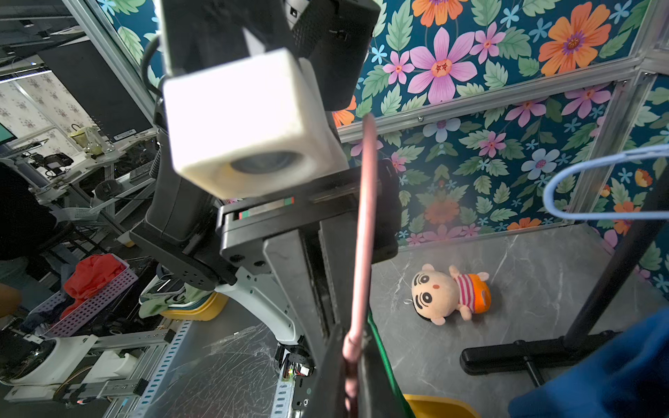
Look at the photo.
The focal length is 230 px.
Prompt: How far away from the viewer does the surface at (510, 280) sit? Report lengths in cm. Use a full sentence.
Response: The camera is separated from the surface at (510, 280) by 58.6 centimeters.

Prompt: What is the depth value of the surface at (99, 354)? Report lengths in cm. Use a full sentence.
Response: From the viewpoint of this photo, the surface at (99, 354) is 74.0 centimeters away.

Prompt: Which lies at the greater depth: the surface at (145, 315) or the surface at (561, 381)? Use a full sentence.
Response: Comparing how far the surface at (145, 315) and the surface at (561, 381) are from the camera, the farther is the surface at (145, 315).

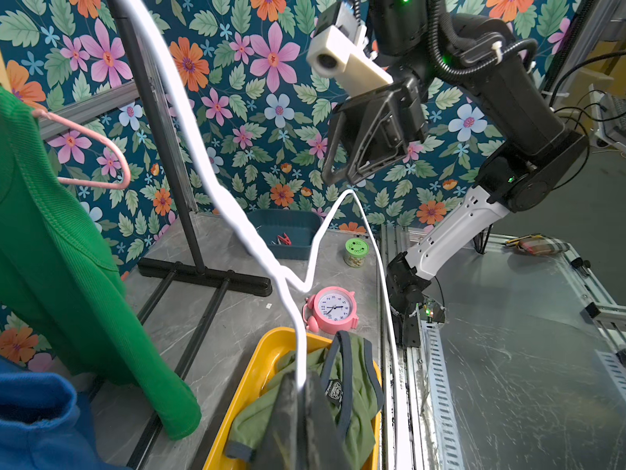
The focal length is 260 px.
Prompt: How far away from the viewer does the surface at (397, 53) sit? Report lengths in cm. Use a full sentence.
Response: The camera is separated from the surface at (397, 53) by 30.4 centimeters.

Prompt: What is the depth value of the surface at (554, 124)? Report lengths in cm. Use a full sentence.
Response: From the viewpoint of this photo, the surface at (554, 124) is 38.5 centimeters away.

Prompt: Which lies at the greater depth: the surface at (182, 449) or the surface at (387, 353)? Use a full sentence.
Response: Comparing how far the surface at (182, 449) and the surface at (387, 353) are from the camera, the farther is the surface at (387, 353).

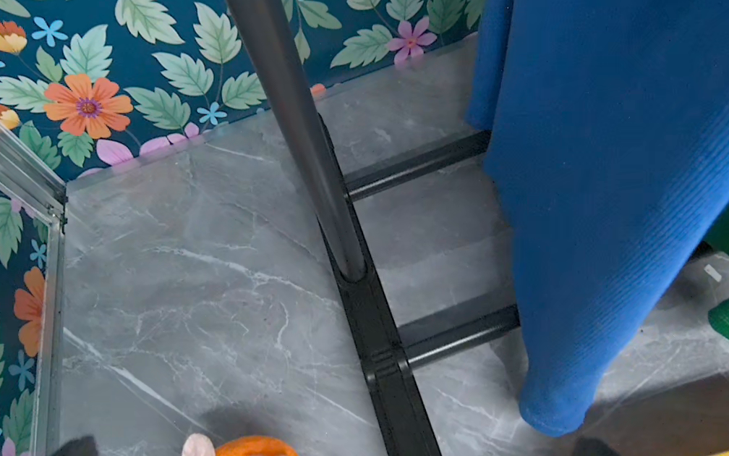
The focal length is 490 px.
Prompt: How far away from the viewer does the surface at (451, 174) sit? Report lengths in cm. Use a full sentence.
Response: The camera is separated from the surface at (451, 174) by 49.1 centimeters.

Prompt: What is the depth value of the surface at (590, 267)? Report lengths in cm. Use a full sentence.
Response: From the viewpoint of this photo, the surface at (590, 267) is 23.5 centimeters away.

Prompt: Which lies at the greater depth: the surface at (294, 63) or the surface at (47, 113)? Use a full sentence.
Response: Comparing how far the surface at (294, 63) and the surface at (47, 113) are from the camera, the farther is the surface at (47, 113).

